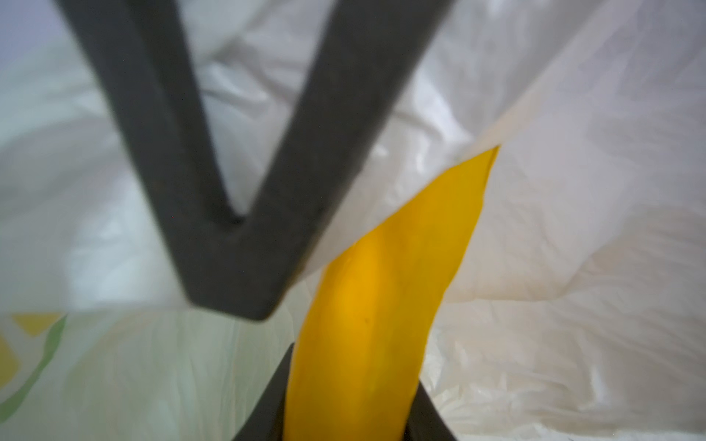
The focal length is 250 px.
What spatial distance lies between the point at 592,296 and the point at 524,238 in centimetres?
5.3

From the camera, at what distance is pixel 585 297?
17.6 centimetres

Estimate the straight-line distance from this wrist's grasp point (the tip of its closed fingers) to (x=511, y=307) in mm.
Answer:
158

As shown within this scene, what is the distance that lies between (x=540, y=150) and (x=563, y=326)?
0.141m

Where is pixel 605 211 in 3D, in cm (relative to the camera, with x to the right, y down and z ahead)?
(19.9, -0.4, 19.1)

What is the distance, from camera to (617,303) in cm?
16.8

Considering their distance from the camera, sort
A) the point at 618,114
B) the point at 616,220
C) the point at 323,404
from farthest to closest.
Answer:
the point at 618,114
the point at 616,220
the point at 323,404

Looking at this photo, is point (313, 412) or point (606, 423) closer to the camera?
point (313, 412)

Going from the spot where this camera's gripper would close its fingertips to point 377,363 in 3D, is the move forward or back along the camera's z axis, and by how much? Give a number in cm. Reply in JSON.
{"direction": "back", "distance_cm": 3.9}

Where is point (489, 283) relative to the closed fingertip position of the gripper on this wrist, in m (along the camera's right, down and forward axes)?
(0.116, -0.001, 0.106)

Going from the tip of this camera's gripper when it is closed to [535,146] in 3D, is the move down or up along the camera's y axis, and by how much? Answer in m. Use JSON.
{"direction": "up", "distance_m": 0.111}

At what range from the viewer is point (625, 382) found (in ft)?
0.503

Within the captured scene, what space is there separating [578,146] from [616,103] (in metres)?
0.050

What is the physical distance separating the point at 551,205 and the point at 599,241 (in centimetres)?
3.8

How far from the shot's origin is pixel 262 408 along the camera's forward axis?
0.055 m

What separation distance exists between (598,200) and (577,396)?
0.135 metres

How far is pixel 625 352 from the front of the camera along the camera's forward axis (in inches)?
6.23

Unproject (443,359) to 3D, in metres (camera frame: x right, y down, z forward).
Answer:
(0.075, 0.103, 0.192)

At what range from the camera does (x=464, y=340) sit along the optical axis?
0.192m

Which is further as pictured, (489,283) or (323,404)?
(489,283)

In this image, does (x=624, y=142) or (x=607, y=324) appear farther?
(x=624, y=142)

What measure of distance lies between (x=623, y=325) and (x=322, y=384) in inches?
8.61

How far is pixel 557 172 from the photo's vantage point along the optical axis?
0.213 metres

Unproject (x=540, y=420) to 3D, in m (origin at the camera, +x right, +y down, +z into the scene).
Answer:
(0.126, 0.123, 0.160)

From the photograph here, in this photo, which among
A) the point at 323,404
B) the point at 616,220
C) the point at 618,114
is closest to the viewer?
the point at 323,404

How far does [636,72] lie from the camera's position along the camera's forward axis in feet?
0.727

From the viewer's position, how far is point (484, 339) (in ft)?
0.615
